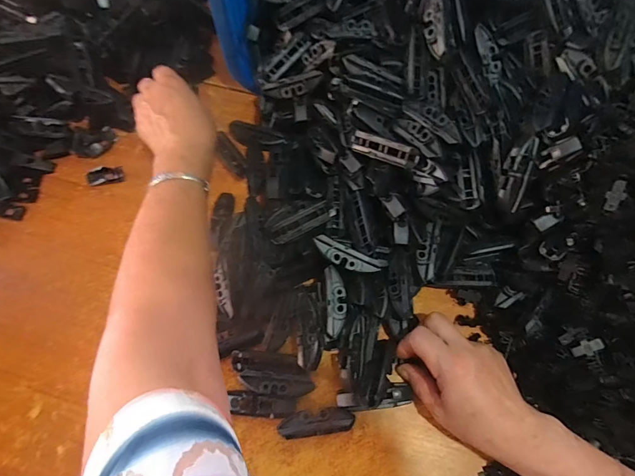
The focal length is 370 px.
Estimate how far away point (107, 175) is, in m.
0.432
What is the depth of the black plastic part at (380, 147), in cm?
37.4
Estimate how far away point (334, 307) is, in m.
0.355
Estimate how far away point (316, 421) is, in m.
0.337
